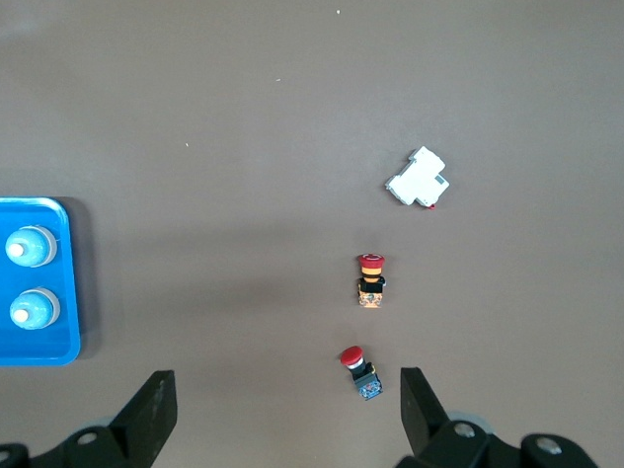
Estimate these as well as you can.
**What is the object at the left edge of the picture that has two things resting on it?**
A blue tray

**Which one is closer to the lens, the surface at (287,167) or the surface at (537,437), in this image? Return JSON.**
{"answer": "surface at (537,437)"}

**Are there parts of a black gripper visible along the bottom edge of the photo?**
Yes, black gripper parts can be seen along the bottom edge.

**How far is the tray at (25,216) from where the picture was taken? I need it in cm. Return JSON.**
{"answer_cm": 58.9}

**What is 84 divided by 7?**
84 divided by 7 is 12.

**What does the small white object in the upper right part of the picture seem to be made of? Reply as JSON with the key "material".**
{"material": "plastic"}

